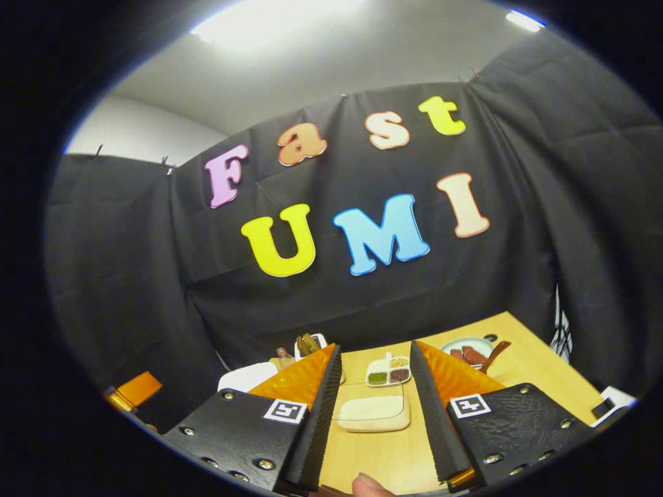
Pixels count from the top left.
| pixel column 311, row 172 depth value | 93.1 cm |
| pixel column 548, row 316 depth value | 59.5 cm |
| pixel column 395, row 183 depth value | 89.3 cm |
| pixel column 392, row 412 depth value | 45.4 cm |
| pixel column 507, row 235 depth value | 75.7 cm |
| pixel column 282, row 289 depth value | 97.4 cm |
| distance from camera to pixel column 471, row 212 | 81.4 cm |
